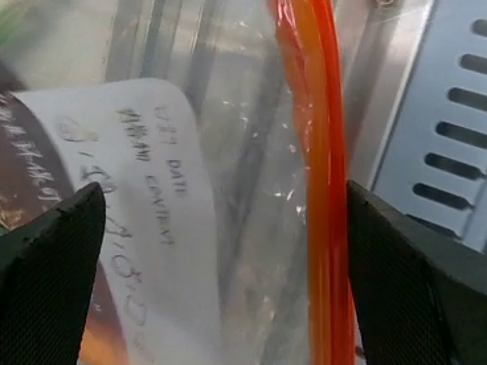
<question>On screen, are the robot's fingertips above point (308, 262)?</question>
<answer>yes</answer>
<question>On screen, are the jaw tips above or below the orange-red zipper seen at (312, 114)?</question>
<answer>below</answer>
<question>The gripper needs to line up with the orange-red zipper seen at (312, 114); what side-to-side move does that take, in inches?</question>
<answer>0.9 right</answer>
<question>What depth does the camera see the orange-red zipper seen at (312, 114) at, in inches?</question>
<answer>5.0</answer>
